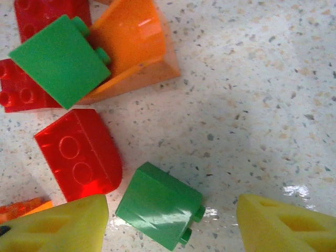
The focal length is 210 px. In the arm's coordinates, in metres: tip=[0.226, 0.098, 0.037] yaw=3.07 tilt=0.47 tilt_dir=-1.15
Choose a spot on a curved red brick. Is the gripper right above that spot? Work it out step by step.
Curved red brick: pixel (79, 154)
Spot straight below the gripper: (178, 193)
Gap right in the image ~ -0.053 m
Gap up in the image ~ 0.020 m
Image right, in the arm's axes = (cos(yaw), sin(yaw)) = (cos(3.07), sin(3.07)) = (-0.997, 0.072)
Image up, in the arm's axes = (-sin(yaw), cos(yaw)) = (-0.072, -0.997)
Move = gap right * image right + gap up * image up = -0.053 * (-0.997, 0.072) + 0.020 * (-0.072, -0.997) = (0.051, -0.024) m
New position = tip + move = (0.226, 0.098) + (0.051, -0.024) = (0.277, 0.074) m
Distance to move = sqrt(0.051**2 + (-0.024)**2) = 0.056 m
Lined up (within 0.02 m)? 0.056 >= 0.02, so no
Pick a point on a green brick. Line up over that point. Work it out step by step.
Green brick: pixel (161, 206)
Spot straight below the gripper: (178, 193)
Gap right in the image ~ -0.009 m
Gap up in the image ~ -0.008 m
Image right, in the arm's axes = (cos(yaw), sin(yaw)) = (cos(3.07), sin(3.07)) = (-0.997, 0.072)
Image up, in the arm's axes = (-sin(yaw), cos(yaw)) = (-0.072, -0.997)
Move = gap right * image right + gap up * image up = -0.009 * (-0.997, 0.072) + (-0.008) * (-0.072, -0.997) = (0.010, 0.007) m
New position = tip + move = (0.226, 0.098) + (0.010, 0.007) = (0.236, 0.105) m
Distance to move = sqrt(0.010**2 + 0.007**2) = 0.012 m
Lined up before moving (within 0.02 m)? 0.012 < 0.02, so yes
